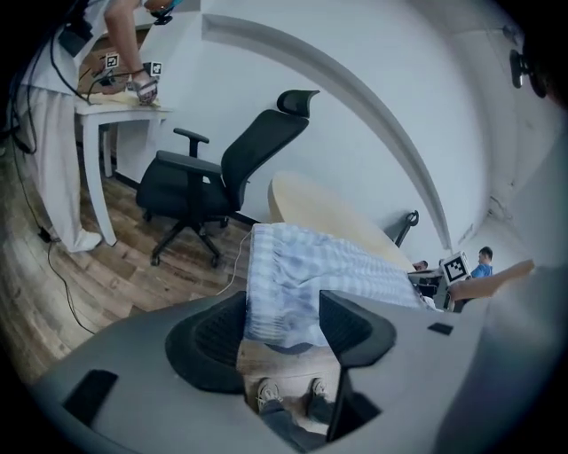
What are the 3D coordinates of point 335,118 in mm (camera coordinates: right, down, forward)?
(371, -790, 794)

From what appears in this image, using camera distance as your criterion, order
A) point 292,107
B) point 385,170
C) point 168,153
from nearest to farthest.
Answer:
point 168,153 → point 292,107 → point 385,170

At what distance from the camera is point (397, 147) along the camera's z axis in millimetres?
900

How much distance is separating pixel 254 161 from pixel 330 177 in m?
0.713

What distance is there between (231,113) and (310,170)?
72.2 cm

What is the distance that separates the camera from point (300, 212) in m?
0.262

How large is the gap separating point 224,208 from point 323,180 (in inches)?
32.00

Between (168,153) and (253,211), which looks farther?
(253,211)

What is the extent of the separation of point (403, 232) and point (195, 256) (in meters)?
1.904

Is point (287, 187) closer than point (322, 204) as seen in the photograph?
Yes

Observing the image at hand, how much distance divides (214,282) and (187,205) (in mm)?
471

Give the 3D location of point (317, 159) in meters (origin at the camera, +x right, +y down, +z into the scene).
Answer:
(0.250, -0.522, 0.970)

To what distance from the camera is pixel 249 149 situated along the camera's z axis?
0.652 metres

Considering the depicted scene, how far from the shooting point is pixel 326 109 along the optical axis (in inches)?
29.87

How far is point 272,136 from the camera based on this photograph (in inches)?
23.17

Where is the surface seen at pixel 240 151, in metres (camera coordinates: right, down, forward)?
(-0.262, -0.436, 0.703)

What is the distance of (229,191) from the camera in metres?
0.727

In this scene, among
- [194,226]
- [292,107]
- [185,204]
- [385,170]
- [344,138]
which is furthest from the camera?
[385,170]

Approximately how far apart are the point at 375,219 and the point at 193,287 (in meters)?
1.739

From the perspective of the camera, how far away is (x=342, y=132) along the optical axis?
854 mm

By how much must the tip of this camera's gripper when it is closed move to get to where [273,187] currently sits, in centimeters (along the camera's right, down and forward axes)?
(-3.3, -13.9, 18.1)

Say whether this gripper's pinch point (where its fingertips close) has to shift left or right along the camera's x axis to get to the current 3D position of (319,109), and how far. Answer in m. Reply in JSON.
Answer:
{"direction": "right", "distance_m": 0.238}

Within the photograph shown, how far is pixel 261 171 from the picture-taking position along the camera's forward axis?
999mm

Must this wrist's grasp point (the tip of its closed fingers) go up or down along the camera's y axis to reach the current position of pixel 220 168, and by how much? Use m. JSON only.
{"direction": "up", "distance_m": 0.276}

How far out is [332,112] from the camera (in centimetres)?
76.9

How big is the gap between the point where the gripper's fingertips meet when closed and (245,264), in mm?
877
